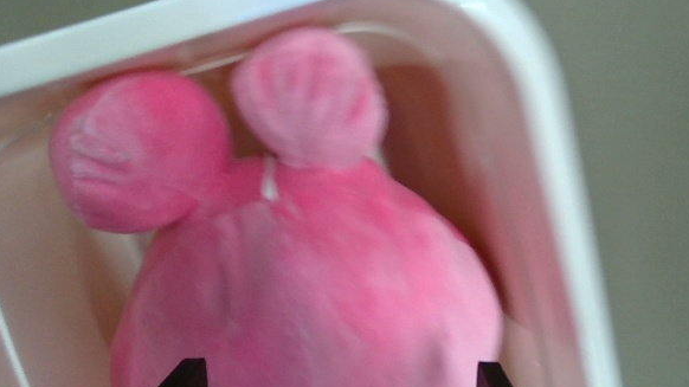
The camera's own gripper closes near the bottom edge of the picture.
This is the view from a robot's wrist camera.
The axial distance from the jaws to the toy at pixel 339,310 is 0.010 m.
